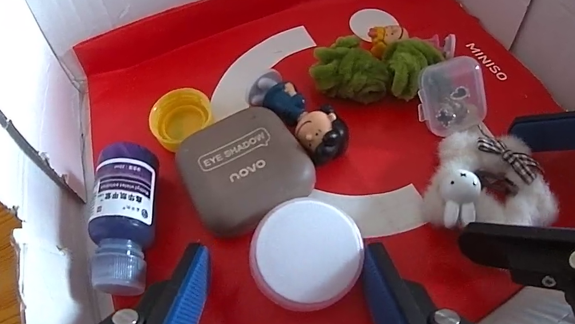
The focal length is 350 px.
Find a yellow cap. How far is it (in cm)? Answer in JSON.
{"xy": [180, 117], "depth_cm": 16.2}
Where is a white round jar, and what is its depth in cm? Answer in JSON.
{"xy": [305, 260], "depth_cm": 11.2}
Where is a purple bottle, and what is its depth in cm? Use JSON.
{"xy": [123, 199], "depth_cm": 11.8}
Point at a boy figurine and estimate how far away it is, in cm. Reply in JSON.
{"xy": [307, 120], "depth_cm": 14.2}
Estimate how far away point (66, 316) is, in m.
0.096
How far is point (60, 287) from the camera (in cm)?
10.2
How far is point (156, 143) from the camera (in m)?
0.162
